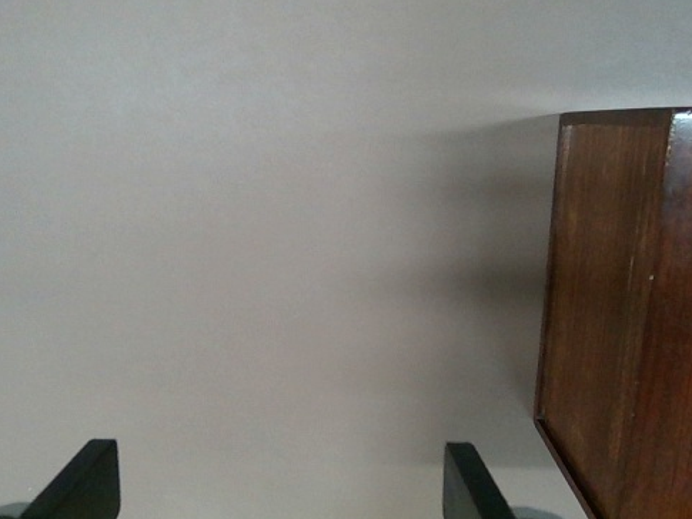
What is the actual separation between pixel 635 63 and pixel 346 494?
57.6cm

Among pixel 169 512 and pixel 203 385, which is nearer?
pixel 203 385

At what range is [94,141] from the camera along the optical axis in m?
0.590

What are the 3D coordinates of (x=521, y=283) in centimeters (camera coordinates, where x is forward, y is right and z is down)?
(61.4, 19.1, 2.6)

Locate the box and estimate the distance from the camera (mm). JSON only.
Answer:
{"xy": [654, 328], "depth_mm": 401}

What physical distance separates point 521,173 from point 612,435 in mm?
269

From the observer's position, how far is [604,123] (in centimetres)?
47.4

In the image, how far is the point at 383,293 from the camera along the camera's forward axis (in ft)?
2.038

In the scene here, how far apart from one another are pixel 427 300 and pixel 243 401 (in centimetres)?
25.0

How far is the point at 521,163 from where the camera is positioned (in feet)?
1.916

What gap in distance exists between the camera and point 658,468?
426mm

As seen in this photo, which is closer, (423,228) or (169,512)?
(423,228)

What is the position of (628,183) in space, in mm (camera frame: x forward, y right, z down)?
(428, 213, -58)

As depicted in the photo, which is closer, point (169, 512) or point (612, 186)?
point (612, 186)

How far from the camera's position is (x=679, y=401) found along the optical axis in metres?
0.412

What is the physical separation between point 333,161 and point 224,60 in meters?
0.153

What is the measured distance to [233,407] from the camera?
66.0 cm

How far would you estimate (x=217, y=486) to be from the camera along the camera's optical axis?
0.686 m
